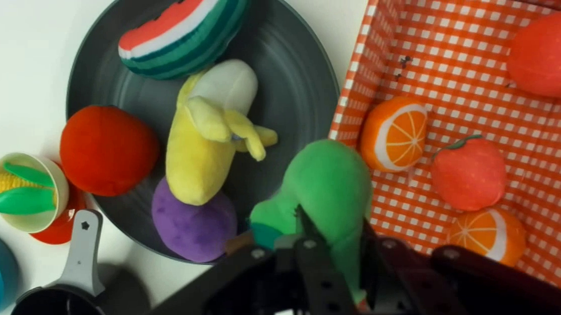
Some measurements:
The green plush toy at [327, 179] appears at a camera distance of 152 mm.
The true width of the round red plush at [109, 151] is 77 mm.
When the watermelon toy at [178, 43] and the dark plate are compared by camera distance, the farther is the dark plate.
